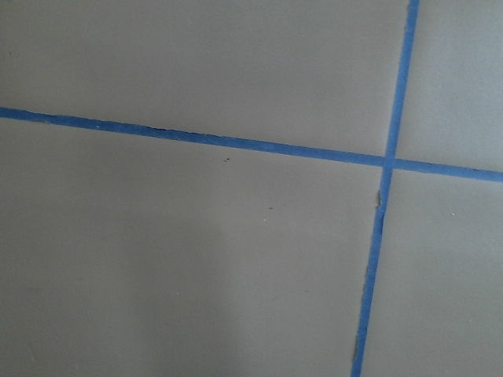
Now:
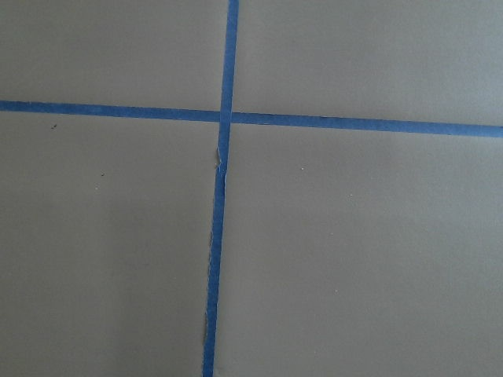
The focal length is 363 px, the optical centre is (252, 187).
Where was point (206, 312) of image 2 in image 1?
[357, 334]
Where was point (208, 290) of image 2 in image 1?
[360, 316]
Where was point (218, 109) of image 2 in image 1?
[383, 155]
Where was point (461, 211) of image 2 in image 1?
out of view
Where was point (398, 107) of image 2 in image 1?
out of view
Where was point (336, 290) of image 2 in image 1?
[470, 320]
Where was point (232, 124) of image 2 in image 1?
[394, 169]
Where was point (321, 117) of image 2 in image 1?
[474, 169]
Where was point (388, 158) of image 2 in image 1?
out of view
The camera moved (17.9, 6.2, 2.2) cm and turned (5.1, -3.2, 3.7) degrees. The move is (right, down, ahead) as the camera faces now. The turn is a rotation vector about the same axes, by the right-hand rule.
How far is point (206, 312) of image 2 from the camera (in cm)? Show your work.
Same point in image 1: (357, 334)
Lens distortion: small
Corrected for the turn = (357, 334) rotated by (-5.1, 3.2, -3.7) degrees = (395, 368)
Shift in x = 395 - 206 = 189 px
Pixels from centre = 395 - 252 = 143 px
Depth = (focal length * move right - pixels from centre * move ahead) / shift = (363 * 17.9 - 143 * 2.2) / 189 = (6497.7 - 314.6) / 189 = 6183.1 / 189 = 32.7 cm
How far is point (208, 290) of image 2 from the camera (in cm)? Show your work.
Same point in image 1: (360, 316)
Lens distortion: small
Corrected for the turn = (360, 316) rotated by (-5.1, 3.2, -3.7) degrees = (397, 348)
Shift in x = 397 - 208 = 189 px
Pixels from centre = 397 - 252 = 145 px
Depth = (focal length * move right - pixels from centre * move ahead) / shift = (363 * 17.9 - 145 * 2.2) / 189 = (6497.7 - 319) / 189 = 6178.7 / 189 = 32.7 cm
